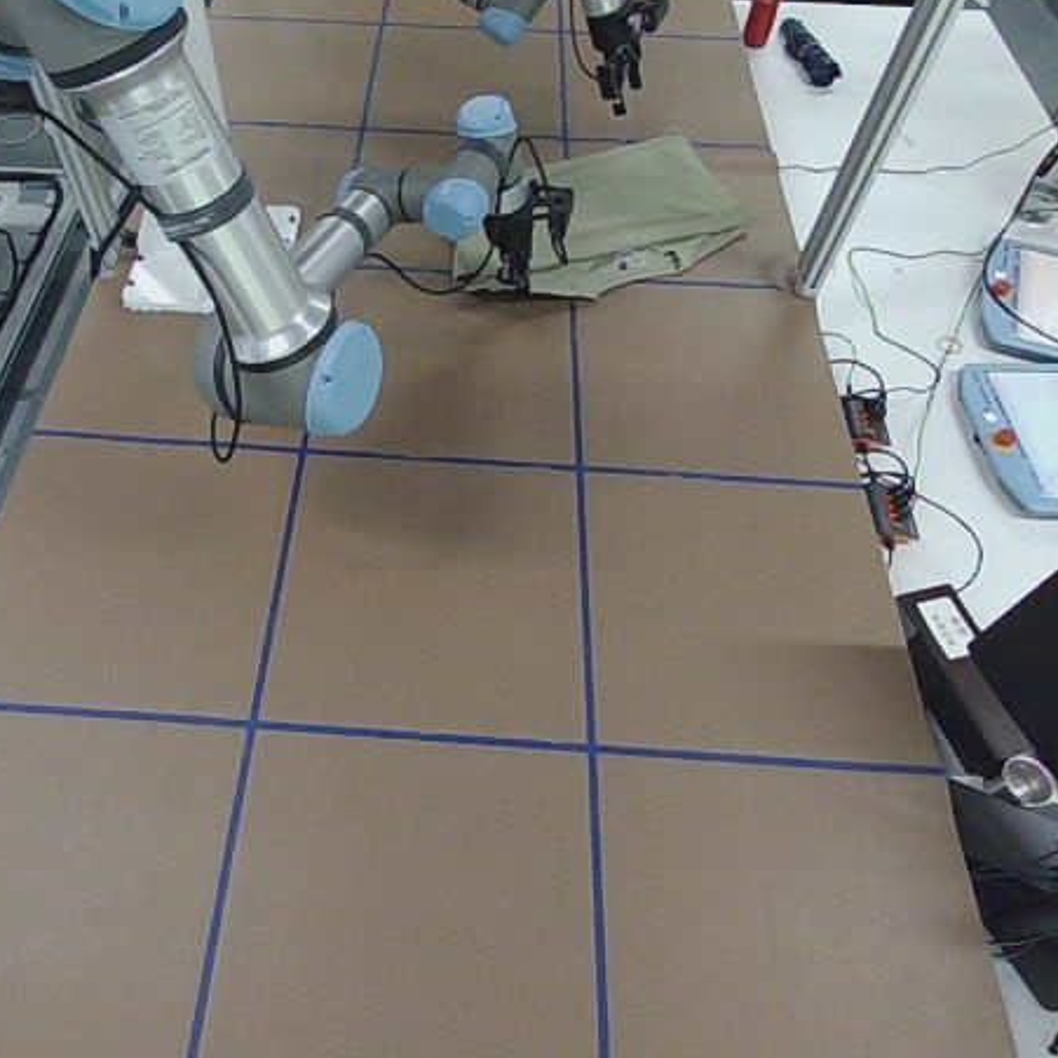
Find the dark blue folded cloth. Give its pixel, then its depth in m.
(810, 52), 2.022 m
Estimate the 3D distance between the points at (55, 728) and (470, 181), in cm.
83.9
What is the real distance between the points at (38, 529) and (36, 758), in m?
0.322
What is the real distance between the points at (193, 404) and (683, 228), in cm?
90.3
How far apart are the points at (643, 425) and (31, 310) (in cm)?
189.1
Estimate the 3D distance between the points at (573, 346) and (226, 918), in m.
0.938
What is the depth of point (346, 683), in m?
1.056
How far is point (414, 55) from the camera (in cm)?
187.1
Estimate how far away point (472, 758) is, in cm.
100.2
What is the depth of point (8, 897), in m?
0.918
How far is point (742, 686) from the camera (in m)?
1.057
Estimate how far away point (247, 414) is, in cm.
88.7
